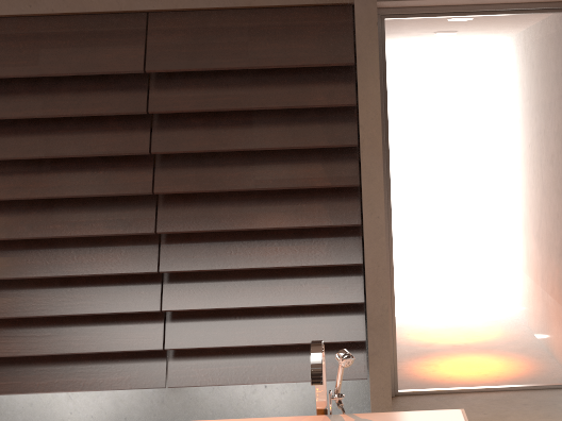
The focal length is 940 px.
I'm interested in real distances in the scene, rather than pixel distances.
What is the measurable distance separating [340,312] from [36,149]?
163 centimetres

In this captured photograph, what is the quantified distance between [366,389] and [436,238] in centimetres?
85

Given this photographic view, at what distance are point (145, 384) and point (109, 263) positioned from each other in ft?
2.02

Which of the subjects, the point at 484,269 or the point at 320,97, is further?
the point at 484,269

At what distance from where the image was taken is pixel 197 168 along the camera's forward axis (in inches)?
180

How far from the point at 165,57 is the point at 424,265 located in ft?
5.41

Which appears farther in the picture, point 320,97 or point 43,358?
point 43,358

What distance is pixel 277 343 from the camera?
15.0 feet

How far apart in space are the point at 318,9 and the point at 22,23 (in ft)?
4.61

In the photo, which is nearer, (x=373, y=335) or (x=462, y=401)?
(x=373, y=335)

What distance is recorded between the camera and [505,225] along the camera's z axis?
4.79m

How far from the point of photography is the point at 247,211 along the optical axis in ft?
15.0

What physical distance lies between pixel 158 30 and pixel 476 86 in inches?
62.5

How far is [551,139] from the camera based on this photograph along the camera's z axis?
4734 mm

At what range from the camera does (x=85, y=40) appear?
4602mm

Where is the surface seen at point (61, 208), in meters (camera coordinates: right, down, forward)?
(-1.05, 0.00, 4.67)

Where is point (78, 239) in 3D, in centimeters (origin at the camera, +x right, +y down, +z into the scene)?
(-97, 14, 469)

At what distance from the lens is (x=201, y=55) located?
14.8 ft

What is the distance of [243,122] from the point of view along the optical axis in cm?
456

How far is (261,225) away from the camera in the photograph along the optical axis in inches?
178

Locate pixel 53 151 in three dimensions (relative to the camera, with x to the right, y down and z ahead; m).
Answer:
(-1.06, -0.27, 4.58)
